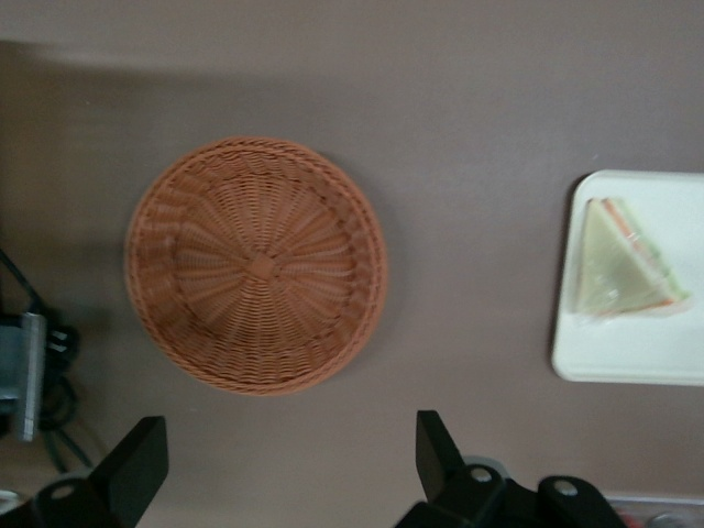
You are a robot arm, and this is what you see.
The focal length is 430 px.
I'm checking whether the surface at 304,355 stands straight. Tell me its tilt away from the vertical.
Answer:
Approx. 44 degrees.
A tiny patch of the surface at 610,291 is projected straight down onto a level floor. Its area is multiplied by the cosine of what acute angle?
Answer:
Approx. 0 degrees.
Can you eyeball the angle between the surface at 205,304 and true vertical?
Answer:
Approx. 88 degrees.
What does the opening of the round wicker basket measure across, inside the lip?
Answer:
Approx. 28 cm.
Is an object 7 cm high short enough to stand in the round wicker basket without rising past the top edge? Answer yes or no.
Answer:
No.
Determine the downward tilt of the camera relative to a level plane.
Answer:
Approx. 81 degrees.
